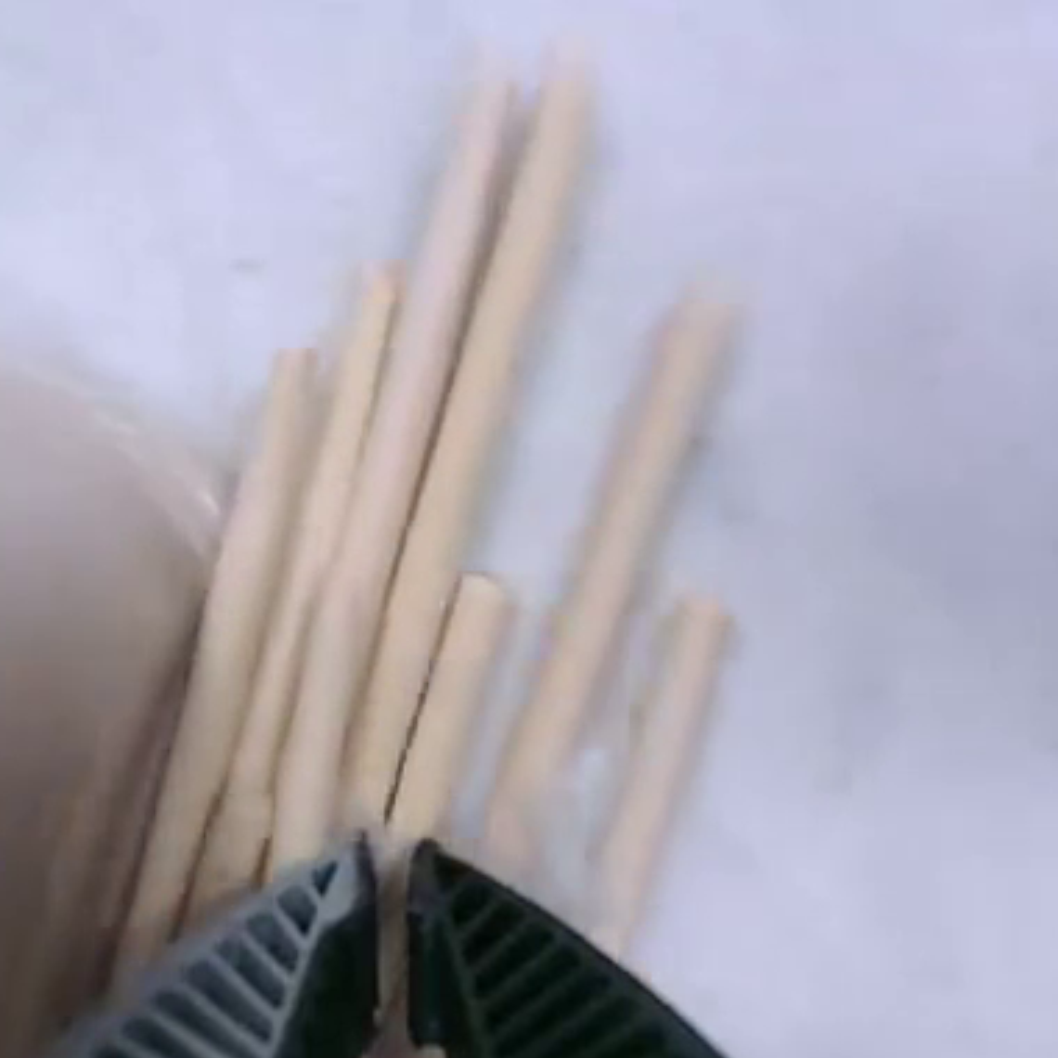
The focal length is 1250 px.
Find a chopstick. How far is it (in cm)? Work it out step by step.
Pixel: (458, 675)
Opposite edges: (411, 842), (492, 579)
Span in the image = √((492 - 411)² + (842 - 579)²) = 275 px
Actual span ≈ 2.9 cm
Depth = focal length · actual span / span in the image = 1250 · 2.9 / 275 = 13.2 cm
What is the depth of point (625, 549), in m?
0.123
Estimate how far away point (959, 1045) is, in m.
0.128
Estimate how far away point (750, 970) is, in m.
0.130
